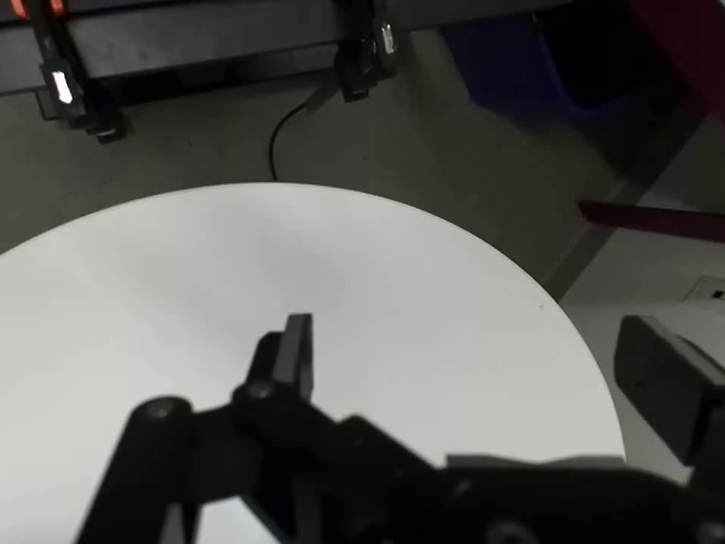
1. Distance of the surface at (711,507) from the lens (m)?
Approximately 0.076 m.
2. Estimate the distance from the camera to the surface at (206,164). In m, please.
About 1.225 m.
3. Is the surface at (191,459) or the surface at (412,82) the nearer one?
That would be the surface at (191,459).
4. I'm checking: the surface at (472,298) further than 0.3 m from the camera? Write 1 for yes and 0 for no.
1
